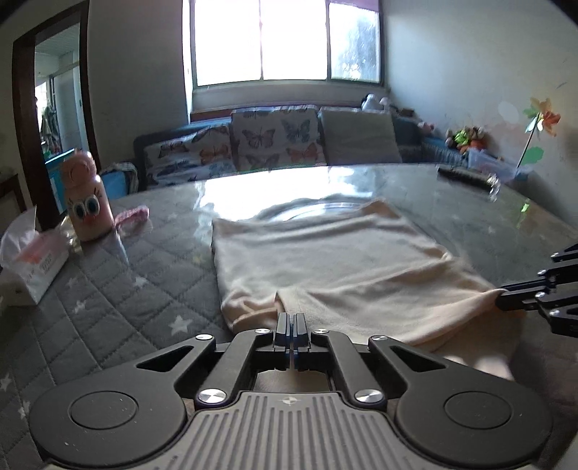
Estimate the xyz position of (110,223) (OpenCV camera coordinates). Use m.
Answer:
(-0.326, -0.054, 0.403)

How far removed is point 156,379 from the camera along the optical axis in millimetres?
63

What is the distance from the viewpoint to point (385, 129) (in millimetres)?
1867

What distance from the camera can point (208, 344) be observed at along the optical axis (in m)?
0.092

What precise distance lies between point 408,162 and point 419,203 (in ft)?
5.951

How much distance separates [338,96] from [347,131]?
99.9 centimetres

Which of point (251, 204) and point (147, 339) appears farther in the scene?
point (251, 204)

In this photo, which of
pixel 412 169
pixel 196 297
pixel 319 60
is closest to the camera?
pixel 196 297

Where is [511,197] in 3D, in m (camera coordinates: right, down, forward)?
(0.585, -0.150, 0.526)

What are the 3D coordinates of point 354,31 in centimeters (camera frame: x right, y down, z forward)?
(69.8, -248.0, 217.9)

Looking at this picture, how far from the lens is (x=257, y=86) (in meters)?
2.241

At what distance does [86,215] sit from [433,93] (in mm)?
2670

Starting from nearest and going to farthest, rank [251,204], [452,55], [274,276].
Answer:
[274,276] → [251,204] → [452,55]

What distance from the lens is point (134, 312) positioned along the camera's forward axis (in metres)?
0.245

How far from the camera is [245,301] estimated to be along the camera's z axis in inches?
9.55

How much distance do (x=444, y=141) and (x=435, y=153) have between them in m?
0.163

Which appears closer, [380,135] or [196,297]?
[196,297]

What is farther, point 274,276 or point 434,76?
point 434,76

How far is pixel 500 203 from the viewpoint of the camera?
485 mm

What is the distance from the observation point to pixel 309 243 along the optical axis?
0.352 meters

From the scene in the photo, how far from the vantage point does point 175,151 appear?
1584 millimetres

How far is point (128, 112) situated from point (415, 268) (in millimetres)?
2147

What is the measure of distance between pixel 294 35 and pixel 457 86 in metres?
1.690
